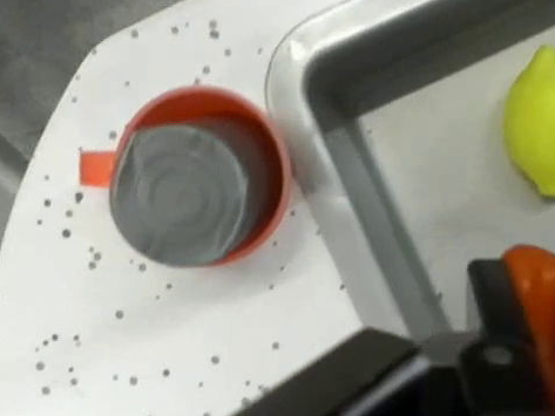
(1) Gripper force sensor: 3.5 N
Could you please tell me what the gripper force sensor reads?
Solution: 3.5 N
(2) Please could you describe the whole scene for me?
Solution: A red mug with a grey can inside it sits on a white, dark-speckled surface. Next to it is a metal tray with a yellow lemon in it. Black gripper parts and an orange object are partly visible at the lower right.
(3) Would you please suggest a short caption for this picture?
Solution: Can in a red mug beside a metal tray
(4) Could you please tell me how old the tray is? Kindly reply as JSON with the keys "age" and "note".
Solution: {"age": null, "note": "The tray's age can't be told from the photo."}
(5) What's the distance to the tabletop at pixel (x=129, y=375) from the camera position?
Solution: About 33.8 cm
(6) Assess if the point at (x=0, y=27) is at a larger distance from the camera than the yellow lemon at pixel (x=552, y=122). Return a boolean.
Solution: True
